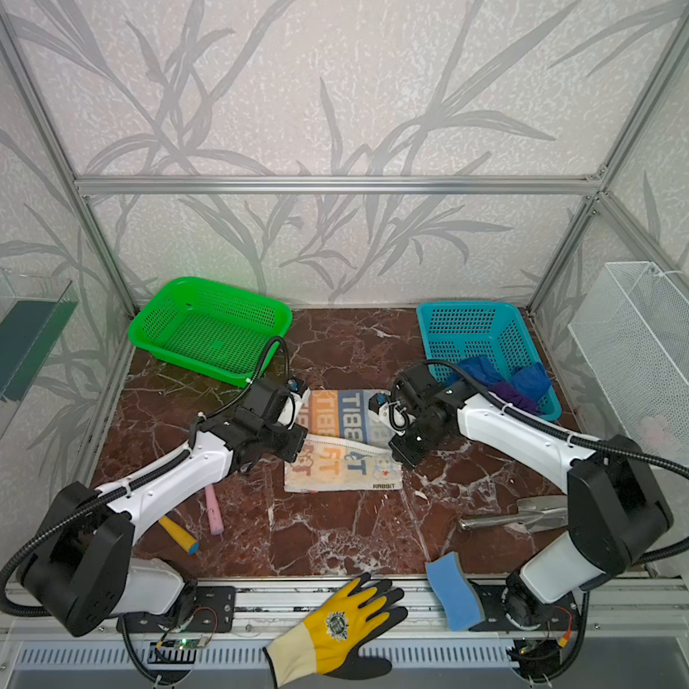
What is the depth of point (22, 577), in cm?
44.1
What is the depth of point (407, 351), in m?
1.141
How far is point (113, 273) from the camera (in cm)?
113.7
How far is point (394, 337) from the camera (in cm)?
117.7
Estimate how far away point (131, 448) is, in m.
0.959
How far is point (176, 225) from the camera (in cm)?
107.1
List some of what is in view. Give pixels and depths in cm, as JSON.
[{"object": "blue sponge", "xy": [464, 607], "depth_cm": 72.4}, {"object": "yellow black work glove", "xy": [331, 642], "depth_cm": 70.1}, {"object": "green circuit board", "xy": [173, 644], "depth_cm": 71.7}]
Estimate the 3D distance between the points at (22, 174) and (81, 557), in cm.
74.8
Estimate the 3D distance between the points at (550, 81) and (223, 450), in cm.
91.8
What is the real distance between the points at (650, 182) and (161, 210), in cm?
107.5
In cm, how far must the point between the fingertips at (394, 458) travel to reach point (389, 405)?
14.0
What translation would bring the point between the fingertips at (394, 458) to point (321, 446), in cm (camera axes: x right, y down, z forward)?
-15.2, -2.0, 2.0
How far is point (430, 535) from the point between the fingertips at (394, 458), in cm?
16.2
